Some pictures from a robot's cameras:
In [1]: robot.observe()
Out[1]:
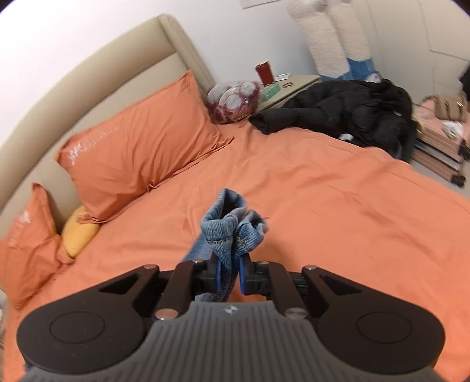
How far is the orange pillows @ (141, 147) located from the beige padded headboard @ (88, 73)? About 50 cm apart.
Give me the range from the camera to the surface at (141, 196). Around 76 cm.
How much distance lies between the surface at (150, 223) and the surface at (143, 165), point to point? They're about 24 cm apart.
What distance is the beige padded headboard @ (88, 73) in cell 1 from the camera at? 70 cm, roughly.
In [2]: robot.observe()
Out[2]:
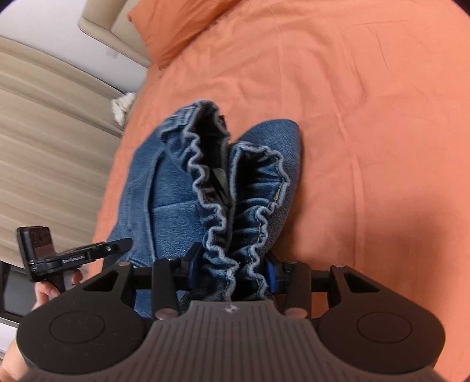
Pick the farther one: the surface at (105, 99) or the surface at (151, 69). The surface at (105, 99), it's more distant.
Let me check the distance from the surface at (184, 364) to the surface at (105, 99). About 176 cm.
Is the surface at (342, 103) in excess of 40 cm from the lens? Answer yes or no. No.
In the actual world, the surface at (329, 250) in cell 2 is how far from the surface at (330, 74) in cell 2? About 19 cm, straight-line.
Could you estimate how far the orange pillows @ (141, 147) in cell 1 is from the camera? 71 cm from the camera.
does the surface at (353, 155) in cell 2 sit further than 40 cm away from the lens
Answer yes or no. No.
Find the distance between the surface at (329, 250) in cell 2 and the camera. About 16 cm from the camera.
